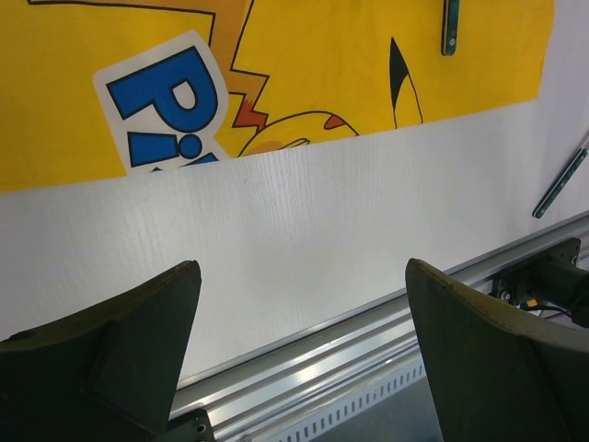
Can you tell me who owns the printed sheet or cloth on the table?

No, I can't tell who owns it.

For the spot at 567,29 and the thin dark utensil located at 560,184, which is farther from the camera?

the thin dark utensil located at 560,184

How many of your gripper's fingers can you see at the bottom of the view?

I can see two gripper fingers.

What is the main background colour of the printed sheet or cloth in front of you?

Its main background colour is yellow.

